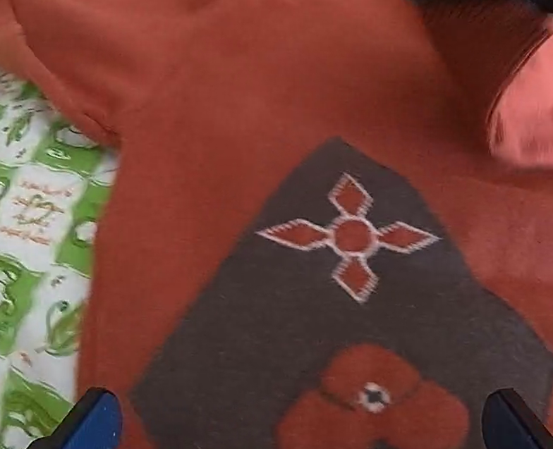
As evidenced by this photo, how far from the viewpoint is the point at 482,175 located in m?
0.21

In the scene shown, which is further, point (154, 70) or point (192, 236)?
point (154, 70)

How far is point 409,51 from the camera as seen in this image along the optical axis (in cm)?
25.9

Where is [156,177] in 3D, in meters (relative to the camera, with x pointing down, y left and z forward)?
(-0.022, 0.056, 0.196)

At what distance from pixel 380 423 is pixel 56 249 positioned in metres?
0.16

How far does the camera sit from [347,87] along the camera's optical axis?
0.762 feet

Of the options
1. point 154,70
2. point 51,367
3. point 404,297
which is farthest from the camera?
point 154,70

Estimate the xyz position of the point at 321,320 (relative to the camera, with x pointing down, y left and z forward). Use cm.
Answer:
(3.9, -1.8, 17.2)

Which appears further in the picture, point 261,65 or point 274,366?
point 261,65

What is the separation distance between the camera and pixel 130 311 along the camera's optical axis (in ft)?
0.54

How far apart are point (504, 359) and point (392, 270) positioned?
65 mm

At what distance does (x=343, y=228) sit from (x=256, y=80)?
0.10 meters

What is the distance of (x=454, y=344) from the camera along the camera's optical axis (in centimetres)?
16.9

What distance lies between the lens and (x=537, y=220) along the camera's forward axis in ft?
0.64

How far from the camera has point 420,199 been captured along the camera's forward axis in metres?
0.20

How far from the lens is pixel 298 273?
182 millimetres

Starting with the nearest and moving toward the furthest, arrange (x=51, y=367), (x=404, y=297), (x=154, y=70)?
(x=51, y=367)
(x=404, y=297)
(x=154, y=70)

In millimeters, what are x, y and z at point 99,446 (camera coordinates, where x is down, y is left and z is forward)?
(52, 44, 89)

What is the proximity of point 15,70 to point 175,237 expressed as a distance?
0.540 feet

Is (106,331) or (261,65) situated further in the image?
(261,65)

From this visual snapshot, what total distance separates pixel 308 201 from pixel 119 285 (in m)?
0.09

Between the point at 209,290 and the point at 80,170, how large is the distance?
0.325 feet

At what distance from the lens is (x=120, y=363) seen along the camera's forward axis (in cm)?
15.4
